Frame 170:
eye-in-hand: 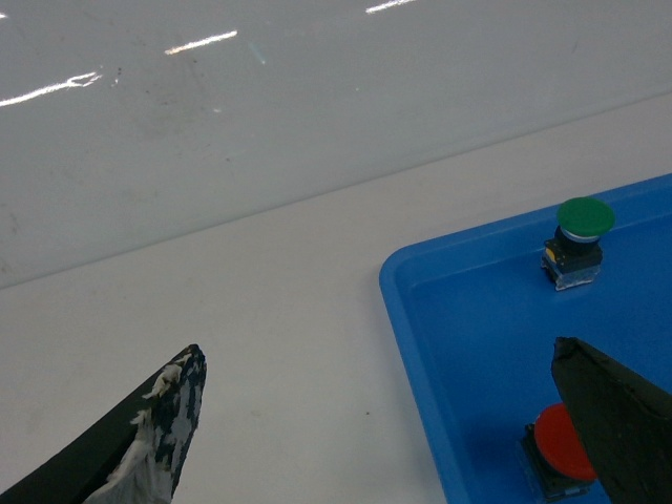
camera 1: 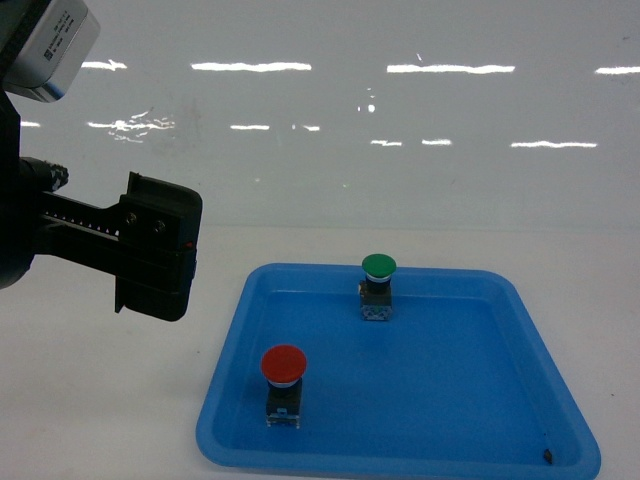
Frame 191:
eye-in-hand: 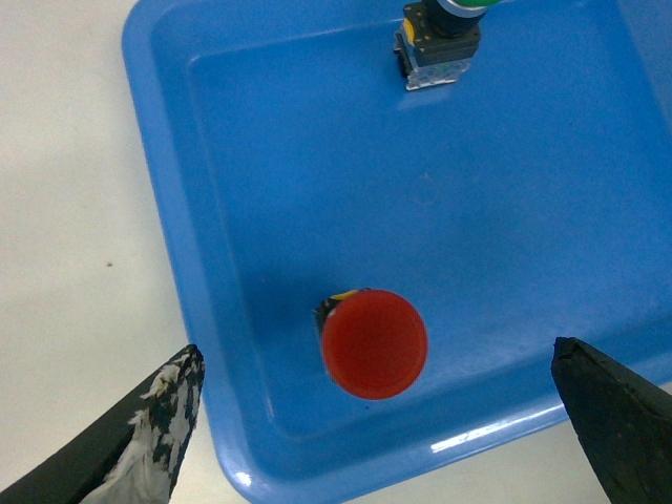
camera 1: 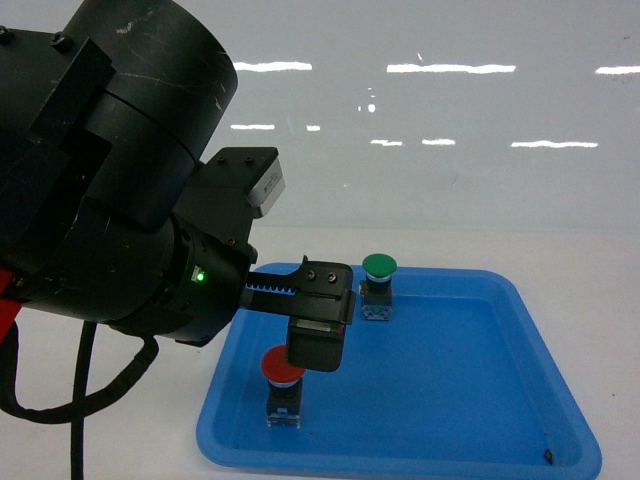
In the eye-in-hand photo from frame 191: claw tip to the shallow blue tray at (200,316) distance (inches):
4.5
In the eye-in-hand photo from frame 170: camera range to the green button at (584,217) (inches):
12.2
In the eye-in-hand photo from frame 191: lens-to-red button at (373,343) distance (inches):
5.9
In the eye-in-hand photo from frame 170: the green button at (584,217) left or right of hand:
right
